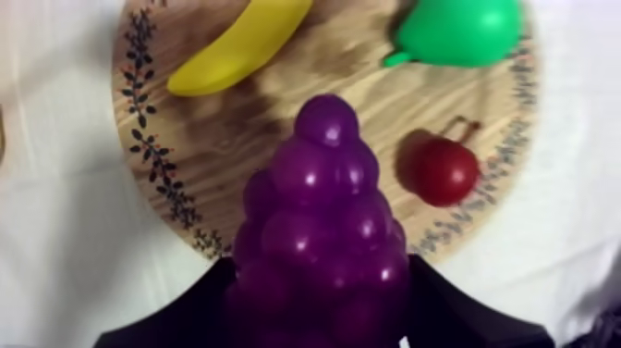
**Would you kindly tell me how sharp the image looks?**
Somewhat blurry and soft

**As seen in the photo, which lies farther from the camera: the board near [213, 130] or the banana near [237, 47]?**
the board

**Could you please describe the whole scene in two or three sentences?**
Several shiny toy-like fruits are seen from above, with a bunch of purple grapes in the foreground between dark gripper fingers. A yellow banana, a green pear-like fruit and a small red fruit with a stem rest on a round wooden board decorated with a leafy pattern near its edge. The board sits on a white cloth-like surface.

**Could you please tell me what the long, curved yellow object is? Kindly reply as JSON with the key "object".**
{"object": "banana"}

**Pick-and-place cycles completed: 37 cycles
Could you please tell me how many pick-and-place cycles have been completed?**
37 cycles

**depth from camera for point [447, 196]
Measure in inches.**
9 inches

